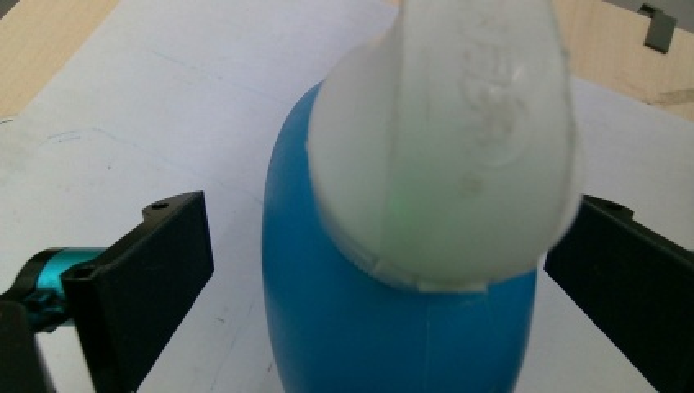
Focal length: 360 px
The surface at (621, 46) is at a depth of 31.5 centimeters.
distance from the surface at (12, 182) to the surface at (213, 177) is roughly 12.6 centimeters
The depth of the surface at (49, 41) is 26.9 centimeters.
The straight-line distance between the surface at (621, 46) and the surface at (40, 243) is 47.3 centimeters.
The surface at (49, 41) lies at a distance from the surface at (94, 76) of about 5.7 centimeters.
